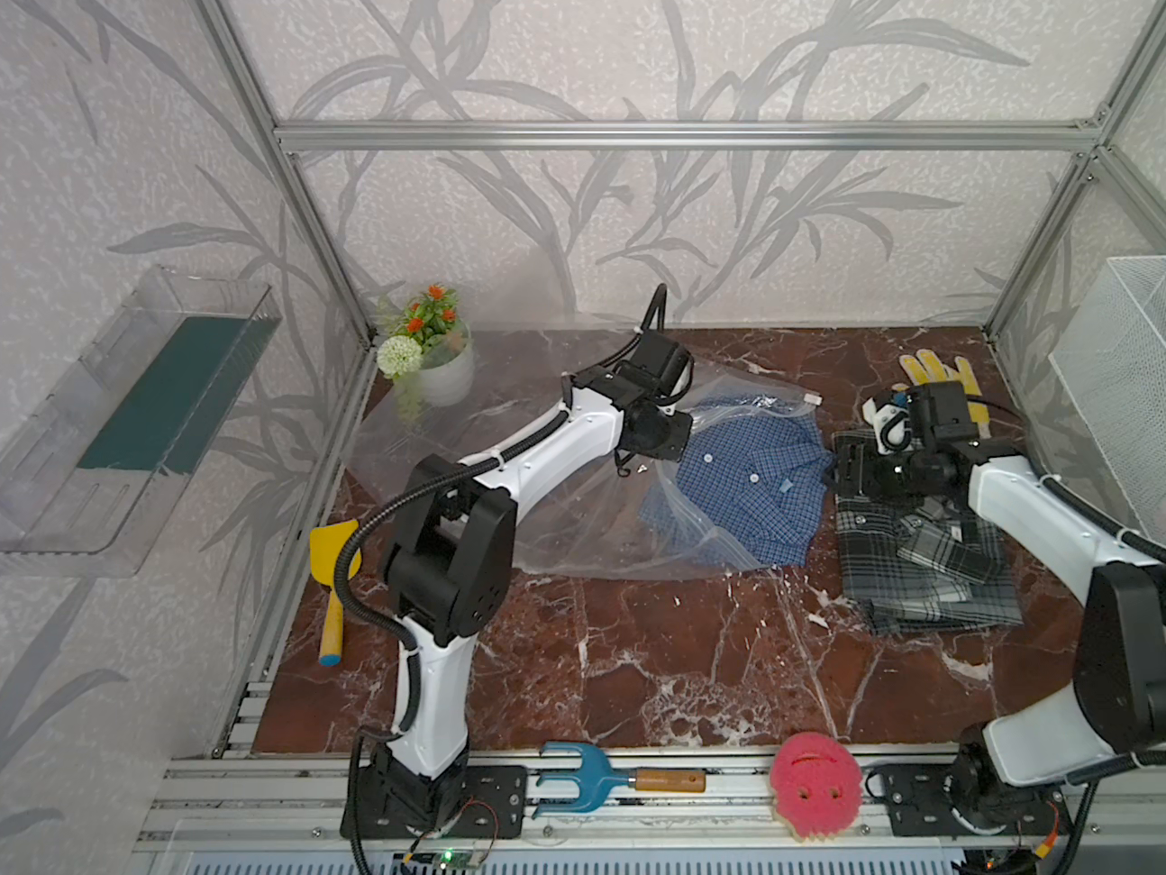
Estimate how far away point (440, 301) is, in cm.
101.9
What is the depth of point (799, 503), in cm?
97.8
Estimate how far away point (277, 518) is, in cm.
100.5
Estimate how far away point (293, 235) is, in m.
1.048
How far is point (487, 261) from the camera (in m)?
1.159
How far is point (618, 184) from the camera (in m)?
1.044
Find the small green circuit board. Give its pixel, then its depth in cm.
(432, 856), 71.7 cm
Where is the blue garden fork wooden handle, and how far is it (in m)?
(599, 781), 0.745 m
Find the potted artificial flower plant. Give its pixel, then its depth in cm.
(431, 360), 100.7 cm
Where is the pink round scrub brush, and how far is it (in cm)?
(816, 780), 73.3 cm
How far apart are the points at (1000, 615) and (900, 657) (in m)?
0.147
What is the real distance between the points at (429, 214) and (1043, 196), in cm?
99.1
